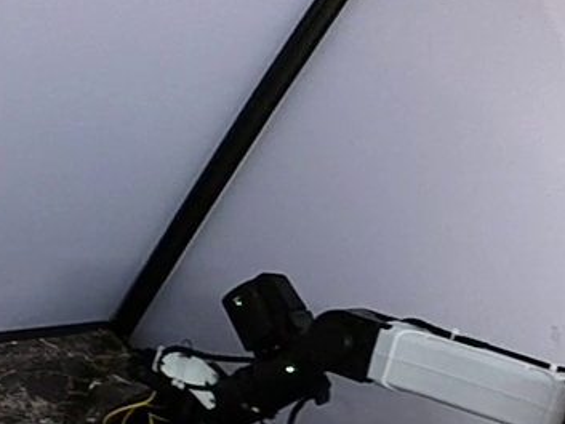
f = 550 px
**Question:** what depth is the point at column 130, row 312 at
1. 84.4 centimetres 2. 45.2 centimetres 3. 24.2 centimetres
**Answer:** 1. 84.4 centimetres

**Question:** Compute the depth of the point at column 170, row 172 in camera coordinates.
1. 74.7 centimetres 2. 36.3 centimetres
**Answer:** 1. 74.7 centimetres

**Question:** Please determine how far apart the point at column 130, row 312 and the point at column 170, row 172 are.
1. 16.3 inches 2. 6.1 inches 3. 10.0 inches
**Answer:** 3. 10.0 inches

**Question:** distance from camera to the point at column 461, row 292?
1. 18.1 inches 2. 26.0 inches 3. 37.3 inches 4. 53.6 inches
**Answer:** 2. 26.0 inches

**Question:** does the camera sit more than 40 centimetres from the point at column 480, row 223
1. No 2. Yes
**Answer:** 2. Yes

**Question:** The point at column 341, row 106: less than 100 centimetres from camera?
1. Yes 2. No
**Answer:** 1. Yes

